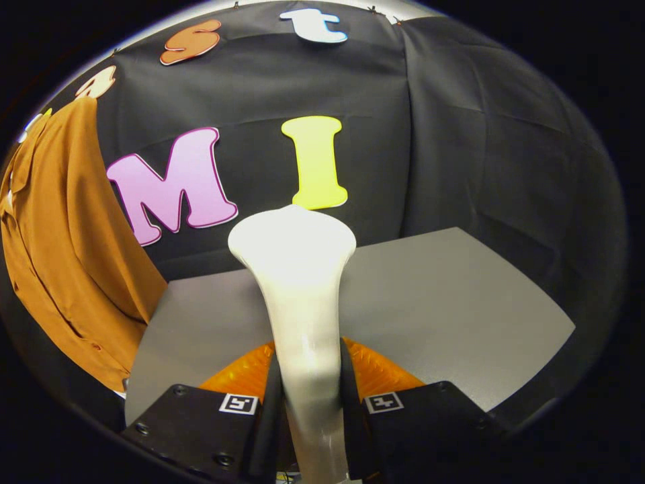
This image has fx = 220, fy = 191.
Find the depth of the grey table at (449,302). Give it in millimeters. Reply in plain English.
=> Looking through the camera, the grey table at (449,302) is about 208 mm away.
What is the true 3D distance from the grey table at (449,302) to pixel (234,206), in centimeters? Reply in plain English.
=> Measured in 3D, the distance from the grey table at (449,302) to pixel (234,206) is 60.5 cm.
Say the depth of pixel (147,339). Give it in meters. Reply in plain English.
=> The estimated depth of pixel (147,339) from the camera is 0.183 m.
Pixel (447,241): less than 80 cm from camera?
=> yes
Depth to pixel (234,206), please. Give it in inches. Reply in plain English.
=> Seen from the camera, pixel (234,206) lies at a depth of 24.1 in.
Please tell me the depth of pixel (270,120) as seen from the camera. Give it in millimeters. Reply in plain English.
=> Pixel (270,120) lies at roughly 514 mm from the camera.
